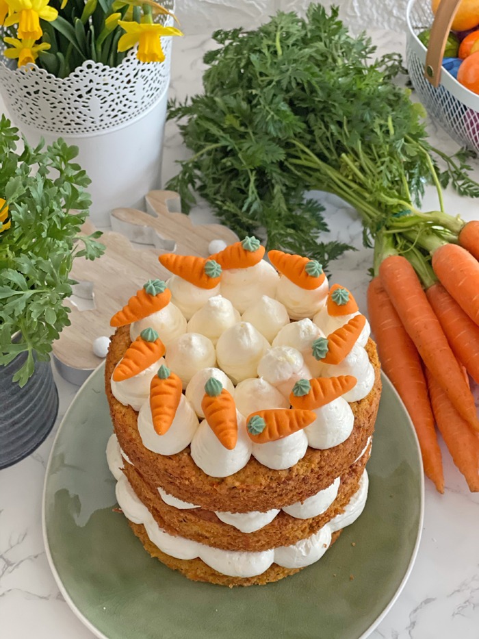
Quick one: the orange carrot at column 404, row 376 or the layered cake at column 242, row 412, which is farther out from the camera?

The orange carrot

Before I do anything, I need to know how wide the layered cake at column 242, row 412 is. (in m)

0.159 metres

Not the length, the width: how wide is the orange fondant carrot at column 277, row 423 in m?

0.017 metres

